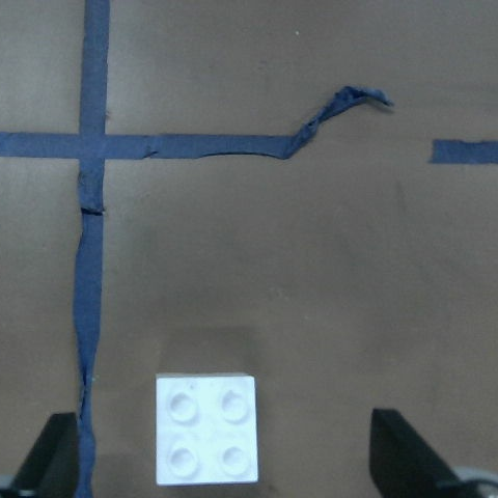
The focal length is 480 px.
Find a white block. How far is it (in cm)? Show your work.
Location: (205, 412)
Endpoints: (157, 430), (255, 427)
Apparent span = sqrt((255 - 157)**2 + (430 - 427)**2) = 98 px
True span ~ 3.1 cm
Depth = focal length * true span / apparent span = 480 * 3.1 / 98 = 15.2 cm
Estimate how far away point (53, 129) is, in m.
0.188
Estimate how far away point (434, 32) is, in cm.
20.3
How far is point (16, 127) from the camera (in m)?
0.187
